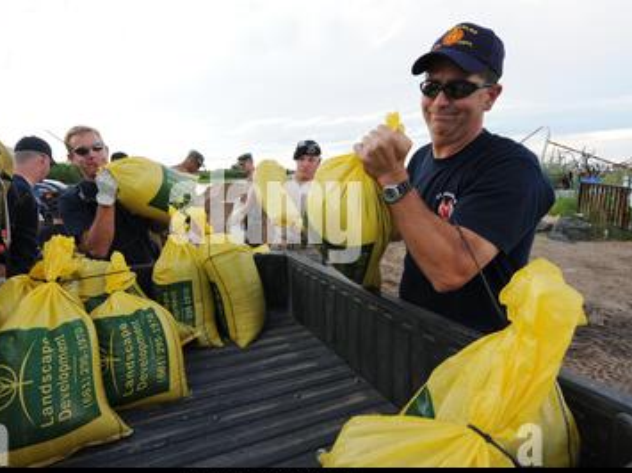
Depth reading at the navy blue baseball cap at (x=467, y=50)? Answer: Judging by eye, the navy blue baseball cap at (x=467, y=50) is 1.31 metres from the camera.
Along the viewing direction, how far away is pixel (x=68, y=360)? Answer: The camera depth at pixel (x=68, y=360) is 1.33 metres.
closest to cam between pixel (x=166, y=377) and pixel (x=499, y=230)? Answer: In the depth comparison of pixel (x=166, y=377) and pixel (x=499, y=230), the closer one is pixel (x=499, y=230).
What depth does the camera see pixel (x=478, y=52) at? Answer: Pixel (x=478, y=52) sits 1.31 metres from the camera.
